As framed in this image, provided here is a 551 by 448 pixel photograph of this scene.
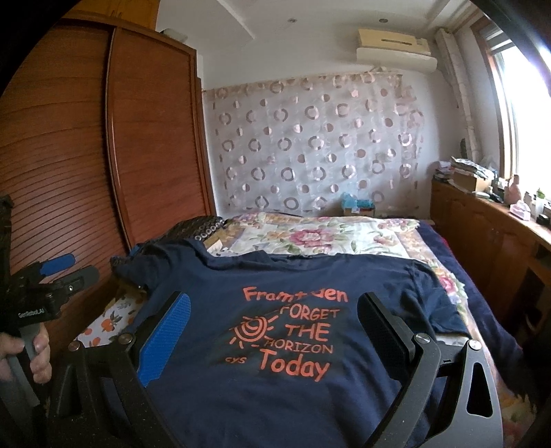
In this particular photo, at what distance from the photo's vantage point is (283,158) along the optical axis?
2056mm

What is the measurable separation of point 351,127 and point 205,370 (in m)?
2.110

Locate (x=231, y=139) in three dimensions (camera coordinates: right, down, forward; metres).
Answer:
(-0.477, -1.030, 2.111)

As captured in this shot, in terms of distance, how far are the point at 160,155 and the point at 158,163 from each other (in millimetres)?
51

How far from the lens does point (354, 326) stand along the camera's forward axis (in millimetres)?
289

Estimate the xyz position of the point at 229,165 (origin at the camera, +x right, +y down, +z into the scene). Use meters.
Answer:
(-0.502, -0.764, 2.232)

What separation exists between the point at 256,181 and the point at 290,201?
41.5cm

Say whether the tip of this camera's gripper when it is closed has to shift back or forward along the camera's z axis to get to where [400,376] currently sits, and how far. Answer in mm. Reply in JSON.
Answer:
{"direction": "back", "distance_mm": 70}

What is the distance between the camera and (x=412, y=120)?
154.5 centimetres

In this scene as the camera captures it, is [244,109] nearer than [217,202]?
Yes

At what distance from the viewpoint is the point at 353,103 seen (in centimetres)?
166.0

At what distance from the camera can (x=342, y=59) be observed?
4.915ft

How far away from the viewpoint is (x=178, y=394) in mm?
189

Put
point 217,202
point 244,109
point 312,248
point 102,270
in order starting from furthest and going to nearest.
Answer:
point 217,202 → point 244,109 → point 312,248 → point 102,270

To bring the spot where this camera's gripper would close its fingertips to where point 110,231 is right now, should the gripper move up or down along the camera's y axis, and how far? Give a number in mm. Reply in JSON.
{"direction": "up", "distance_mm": 55}

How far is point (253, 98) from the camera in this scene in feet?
6.164

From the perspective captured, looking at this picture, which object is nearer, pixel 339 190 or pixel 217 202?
pixel 339 190

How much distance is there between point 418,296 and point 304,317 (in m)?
0.217

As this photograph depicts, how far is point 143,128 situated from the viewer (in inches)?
31.97

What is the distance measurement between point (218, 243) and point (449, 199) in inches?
75.58

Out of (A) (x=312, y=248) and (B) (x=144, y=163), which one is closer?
(B) (x=144, y=163)

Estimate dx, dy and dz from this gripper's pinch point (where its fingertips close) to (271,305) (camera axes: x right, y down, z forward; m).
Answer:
(-0.009, 0.084, 0.226)

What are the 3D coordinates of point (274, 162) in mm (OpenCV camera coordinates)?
(-10, -736, 2097)

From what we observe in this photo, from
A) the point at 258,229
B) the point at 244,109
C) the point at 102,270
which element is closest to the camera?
the point at 102,270

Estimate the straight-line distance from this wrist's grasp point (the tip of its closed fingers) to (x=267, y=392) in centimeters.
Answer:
16.8

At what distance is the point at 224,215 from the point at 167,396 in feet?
7.874

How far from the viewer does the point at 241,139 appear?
81.91 inches
